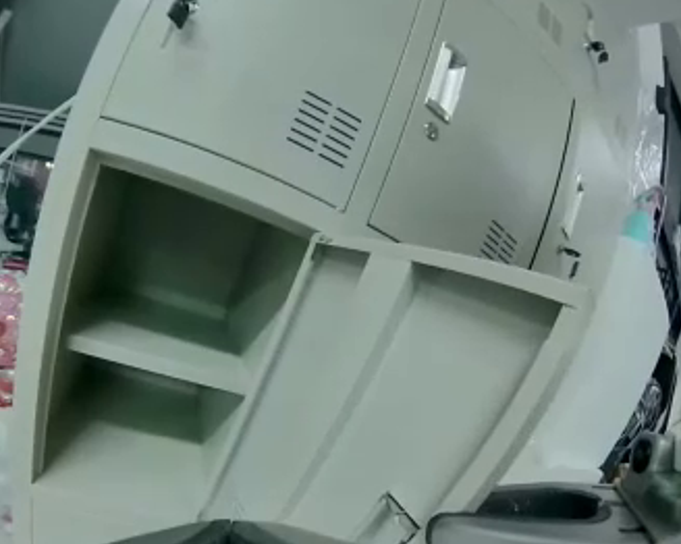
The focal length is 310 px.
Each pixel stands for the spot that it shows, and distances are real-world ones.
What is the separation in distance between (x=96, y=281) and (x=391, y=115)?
1.760 feet

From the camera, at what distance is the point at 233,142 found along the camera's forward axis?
11.68 inches

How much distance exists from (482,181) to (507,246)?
0.102 m

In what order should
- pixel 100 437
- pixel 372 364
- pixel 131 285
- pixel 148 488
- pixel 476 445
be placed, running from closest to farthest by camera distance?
pixel 476 445 → pixel 372 364 → pixel 148 488 → pixel 100 437 → pixel 131 285

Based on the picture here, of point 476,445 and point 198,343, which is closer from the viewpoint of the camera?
point 476,445

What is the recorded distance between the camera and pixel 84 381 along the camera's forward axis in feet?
1.606

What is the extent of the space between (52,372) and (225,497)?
11.12 inches

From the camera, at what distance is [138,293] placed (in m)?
0.603

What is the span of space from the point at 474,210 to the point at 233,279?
50.2 centimetres

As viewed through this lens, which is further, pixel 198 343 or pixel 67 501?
pixel 198 343

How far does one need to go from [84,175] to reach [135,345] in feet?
0.732

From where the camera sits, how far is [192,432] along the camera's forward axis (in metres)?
0.518

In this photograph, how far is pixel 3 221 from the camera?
2.776 feet

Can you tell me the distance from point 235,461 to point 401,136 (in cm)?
44.9

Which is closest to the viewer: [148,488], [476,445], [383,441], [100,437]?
[476,445]

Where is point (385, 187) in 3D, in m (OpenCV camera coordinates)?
(0.051, -0.094, 0.376)

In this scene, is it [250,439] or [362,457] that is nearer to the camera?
[362,457]

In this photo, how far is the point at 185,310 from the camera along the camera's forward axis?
2.110 feet

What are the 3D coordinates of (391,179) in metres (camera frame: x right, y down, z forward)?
(0.058, -0.104, 0.378)

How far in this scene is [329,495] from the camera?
21.4 cm

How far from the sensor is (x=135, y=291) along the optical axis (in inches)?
23.59

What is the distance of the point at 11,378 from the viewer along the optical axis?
369 millimetres

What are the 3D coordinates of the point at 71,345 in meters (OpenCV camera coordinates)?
(-0.317, 0.071, 0.278)
